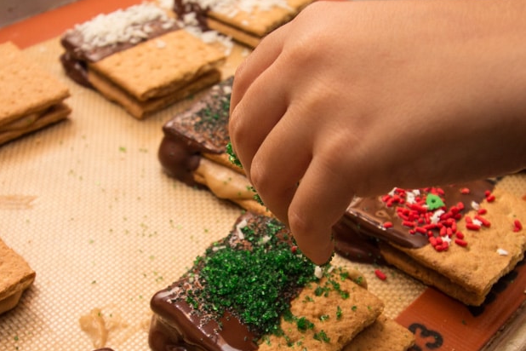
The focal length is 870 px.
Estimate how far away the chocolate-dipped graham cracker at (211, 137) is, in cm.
37.2
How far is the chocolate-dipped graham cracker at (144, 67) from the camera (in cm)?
42.2
